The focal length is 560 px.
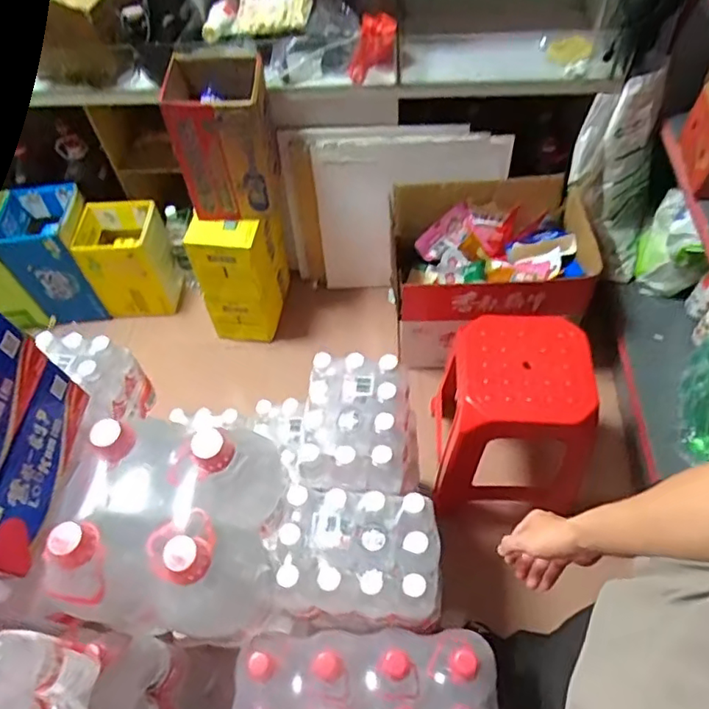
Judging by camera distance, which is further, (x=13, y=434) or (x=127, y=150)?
(x=127, y=150)

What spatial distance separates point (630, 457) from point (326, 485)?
1076 mm

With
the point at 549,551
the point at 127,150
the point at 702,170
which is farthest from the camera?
the point at 127,150

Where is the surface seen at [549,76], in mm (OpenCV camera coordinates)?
(495, -706, 1415)

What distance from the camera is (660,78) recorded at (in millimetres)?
1387

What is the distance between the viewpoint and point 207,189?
1501mm

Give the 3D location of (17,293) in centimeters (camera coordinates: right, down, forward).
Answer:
(-110.5, -20.1, 182.8)

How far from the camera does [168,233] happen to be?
1.84 metres

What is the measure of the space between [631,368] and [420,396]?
2.043 ft

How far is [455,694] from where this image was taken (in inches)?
30.30

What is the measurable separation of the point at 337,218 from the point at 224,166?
0.44m

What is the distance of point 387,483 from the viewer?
923 millimetres

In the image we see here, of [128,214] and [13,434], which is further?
[128,214]

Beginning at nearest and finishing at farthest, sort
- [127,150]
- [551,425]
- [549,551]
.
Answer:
[549,551] → [551,425] → [127,150]

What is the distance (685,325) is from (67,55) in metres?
1.90

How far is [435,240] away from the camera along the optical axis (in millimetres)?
1718

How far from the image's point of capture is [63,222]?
5.989 ft

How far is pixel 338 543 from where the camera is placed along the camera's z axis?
82.0cm

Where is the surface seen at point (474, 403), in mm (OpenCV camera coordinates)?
(257, 105, 1197)

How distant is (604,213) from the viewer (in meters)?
1.62

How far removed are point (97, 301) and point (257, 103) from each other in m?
0.96

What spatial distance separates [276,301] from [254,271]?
0.17m

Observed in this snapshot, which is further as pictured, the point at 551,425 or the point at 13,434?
the point at 551,425
